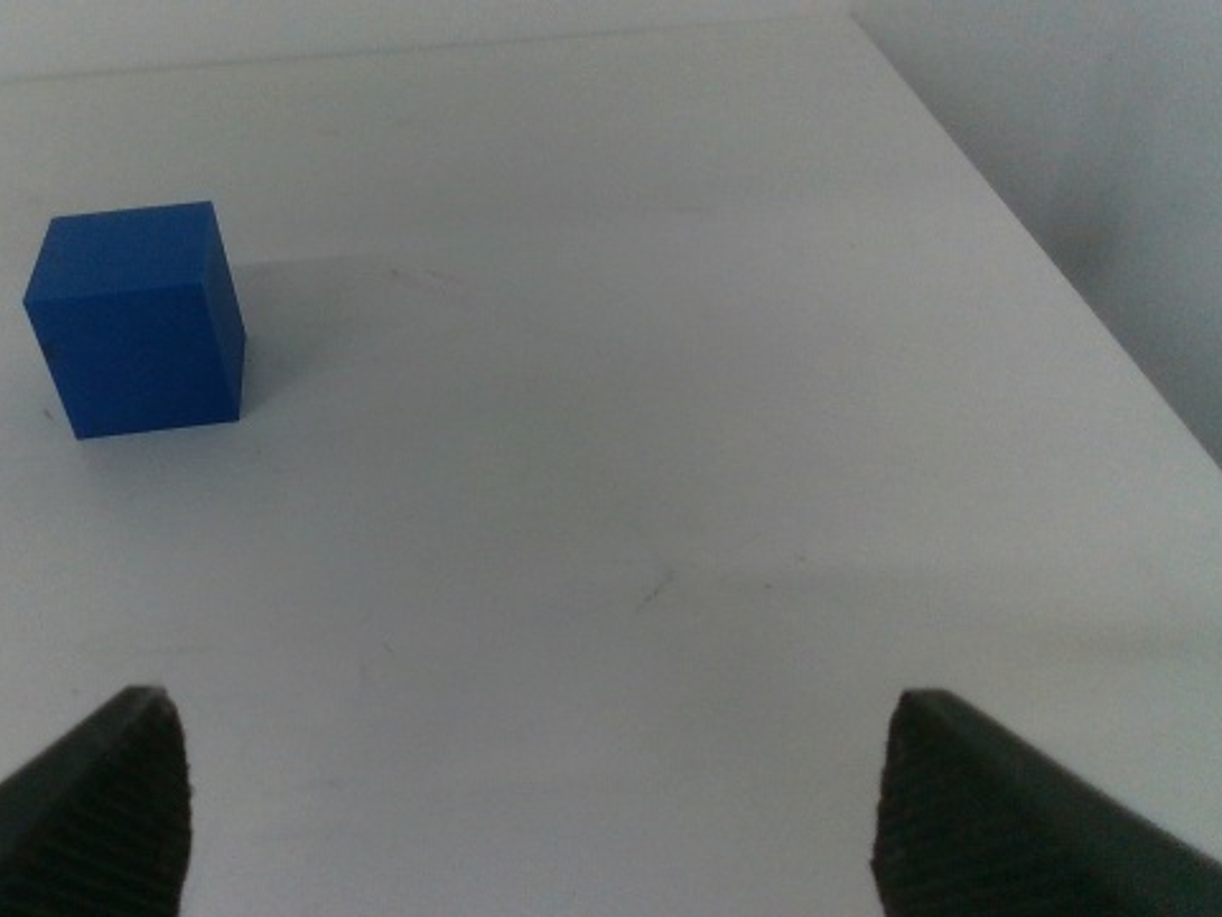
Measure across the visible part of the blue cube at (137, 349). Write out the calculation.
True span ≈ 7.2 cm
Endpoints: (121, 209), (147, 432)
Span in the image = √((147 - 121)² + (432 - 209)²) = 225 px
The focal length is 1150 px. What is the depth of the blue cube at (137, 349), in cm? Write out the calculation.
Depth = focal length · true span / span in the image = 1150 · 7.2 / 225 = 36.8 cm
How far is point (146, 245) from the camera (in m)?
0.354
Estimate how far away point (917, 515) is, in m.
0.319
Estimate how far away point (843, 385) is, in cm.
36.5
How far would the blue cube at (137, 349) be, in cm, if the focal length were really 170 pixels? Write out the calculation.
Depth = focal length · true span / span in the image = 170 · 7.2 / 225 = 5.4 cm
